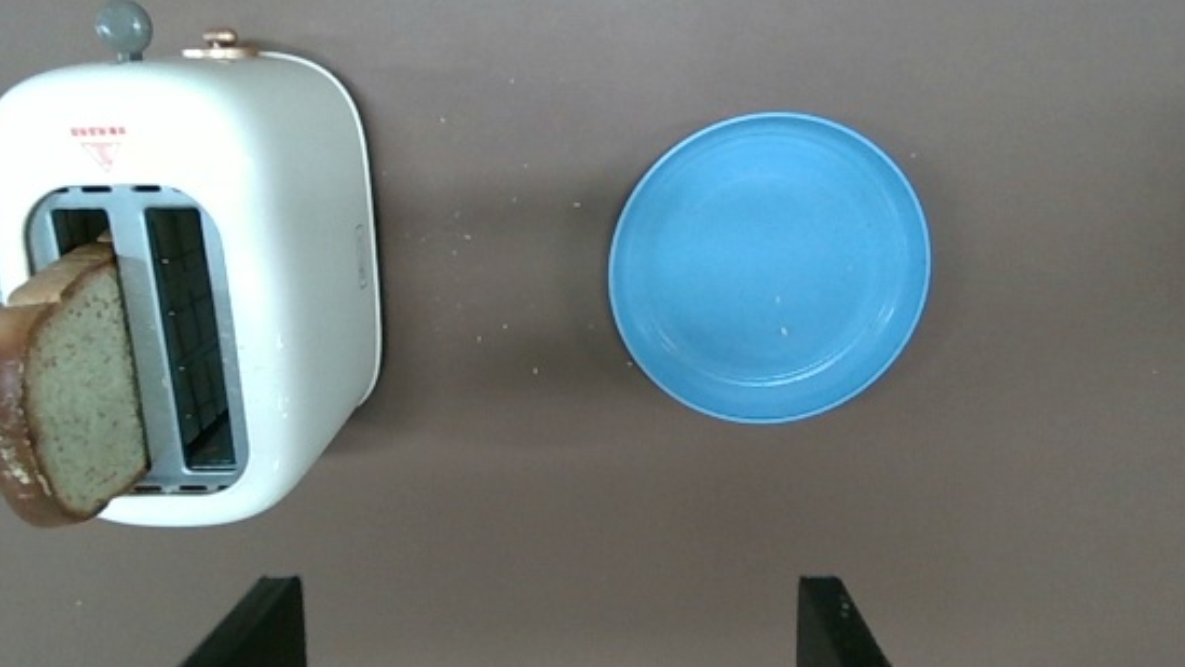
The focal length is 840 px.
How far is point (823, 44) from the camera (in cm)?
50.4
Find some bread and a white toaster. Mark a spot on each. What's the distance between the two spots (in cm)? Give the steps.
Bread: pixel (55, 396), depth ≈ 33.5 cm
White toaster: pixel (219, 158), depth ≈ 36.2 cm
Difference across the image ≈ 11.3 cm
Depth difference = 36.2 - 33.5 = 2.7 cm
Straight-line distance = √(difference across the image² + depth difference²) = √(11.3² + 2.7²) = 11.6 cm
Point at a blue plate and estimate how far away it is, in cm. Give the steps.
Pixel: (769, 255)
Opposite edges: (609, 267), (929, 267)
Apparent size = 929 - 609 = 320 px
Real size ≈ 19.8 cm
Distance = focal length × real size / apparent size = 840 × 19.8 / 320 = 52.0 cm
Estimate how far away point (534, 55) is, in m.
0.506
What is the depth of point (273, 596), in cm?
13.9
